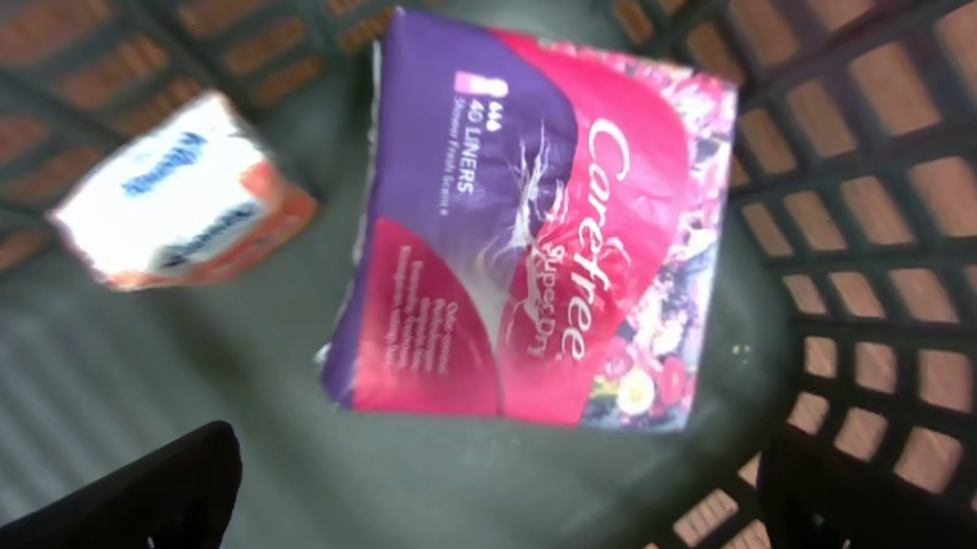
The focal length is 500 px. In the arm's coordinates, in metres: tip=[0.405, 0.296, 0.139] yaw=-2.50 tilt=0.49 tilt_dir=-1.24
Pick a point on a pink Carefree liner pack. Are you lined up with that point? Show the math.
Pink Carefree liner pack: at (536, 244)
Going straight down, the gripper lands at: (456, 381)
Gap right in the picture ≈ 0.024 m
Gap up in the picture ≈ 0.044 m
Picture right, in the arm's axes = (cos(yaw), sin(yaw)) = (cos(-2.50), sin(-2.50)) = (-0.801, -0.598)
Picture up, in the arm's axes = (-sin(yaw), cos(yaw)) = (0.598, -0.801)
Move = gap right × picture right + gap up × picture up = 0.024 × (-0.801, -0.598) + 0.044 × (0.598, -0.801) = (0.007, -0.050) m
New position = tip + move = (0.405, 0.296) + (0.007, -0.050) = (0.412, 0.246) m
Distance to move = √(0.007² + (-0.050)²) = 0.050 m
Lined up (within 0.02 m)? 0.050 ≥ 0.02, so no
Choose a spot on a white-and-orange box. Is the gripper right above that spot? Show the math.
White-and-orange box: at (183, 191)
Going straight down, the gripper lands at: (456, 381)
Gap right in the picture ≈ -0.072 m
Gap up in the picture ≈ 0.055 m
Picture right, in the arm's axes = (cos(yaw), sin(yaw)) = (cos(-2.50), sin(-2.50)) = (-0.801, -0.598)
Picture up, in the arm's axes = (-sin(yaw), cos(yaw)) = (0.598, -0.801)
Move = gap right × picture right + gap up × picture up = -0.072 × (-0.801, -0.598) + 0.055 × (0.598, -0.801) = (0.091, -0.001) m
New position = tip + move = (0.405, 0.296) + (0.091, -0.001) = (0.496, 0.295) m
Distance to move = √(0.091² + (-0.001)²) = 0.091 m
Lined up (within 0.02 m)? 0.091 ≥ 0.02, so no
